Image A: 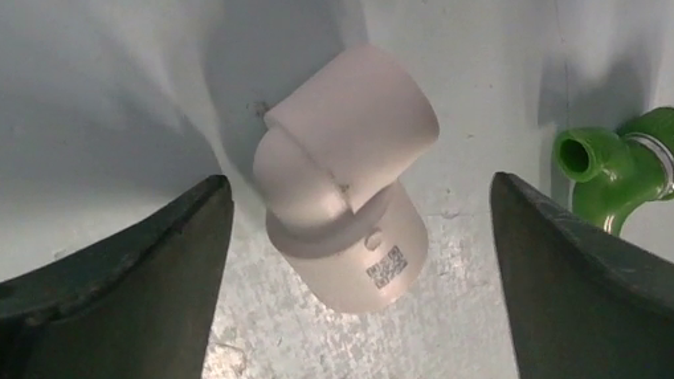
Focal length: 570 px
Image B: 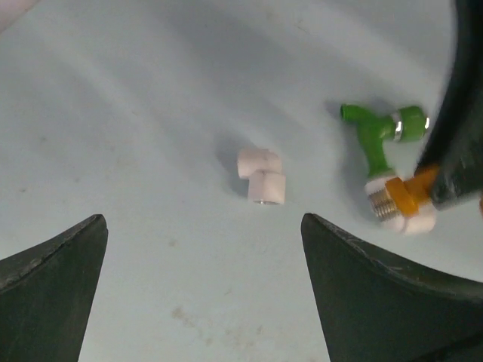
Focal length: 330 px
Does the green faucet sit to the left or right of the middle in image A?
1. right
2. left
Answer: 1.
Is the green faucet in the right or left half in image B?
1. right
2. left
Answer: 1.
